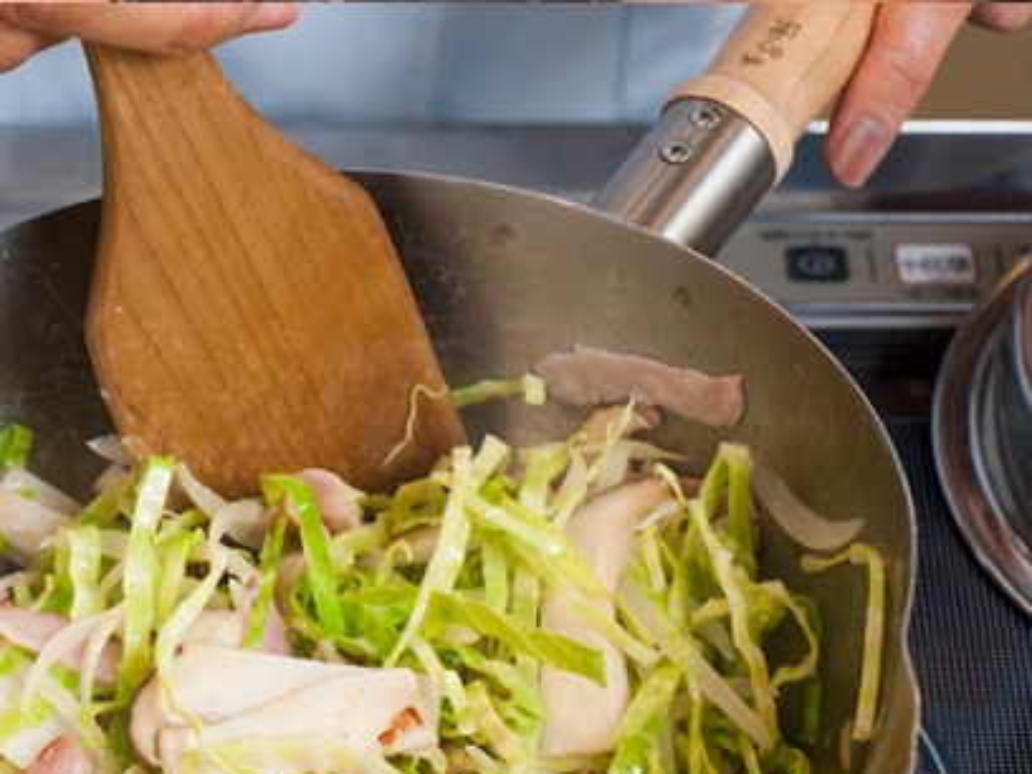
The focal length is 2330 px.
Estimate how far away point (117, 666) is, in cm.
45.1
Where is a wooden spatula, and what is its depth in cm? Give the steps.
Pixel: (249, 294)
Edges: (97, 46), (370, 486)
Size in pixels = sqrt((370 - 97)^2 + (486 - 46)^2) = 518 px
Actual size ≈ 10.3 cm
Distance = focal length * actual size / size in pixels = 2330 * 10.3 / 518 = 46.3 cm
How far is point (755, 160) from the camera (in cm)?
45.6
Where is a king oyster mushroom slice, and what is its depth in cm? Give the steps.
Pixel: (274, 712)
Edges: (130, 717), (436, 704)
Size in pixels = sqrt((436 - 130)^2 + (717 - 704)^2) = 306 px
Actual size ≈ 5.7 cm
Distance = focal length * actual size / size in pixels = 2330 * 5.7 / 306 = 43.4 cm
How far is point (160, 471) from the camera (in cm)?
46.1
